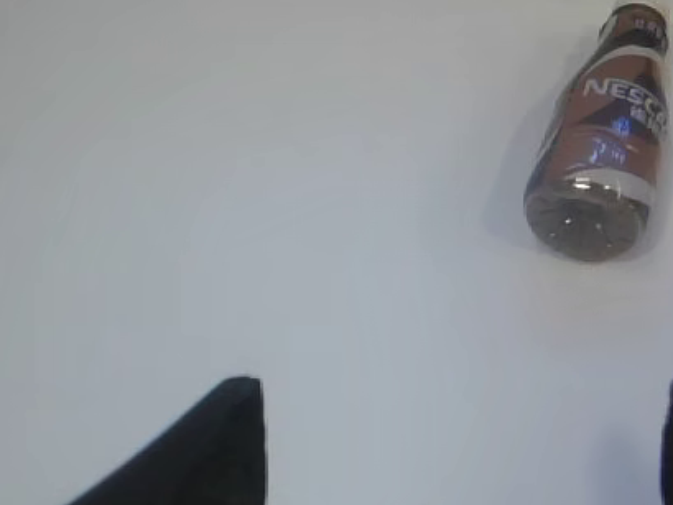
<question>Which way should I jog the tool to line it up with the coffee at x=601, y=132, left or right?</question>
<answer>Right.</answer>
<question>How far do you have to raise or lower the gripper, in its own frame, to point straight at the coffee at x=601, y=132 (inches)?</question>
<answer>0.9 in down.</answer>
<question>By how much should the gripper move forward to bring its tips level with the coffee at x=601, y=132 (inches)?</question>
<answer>10.2 in.</answer>
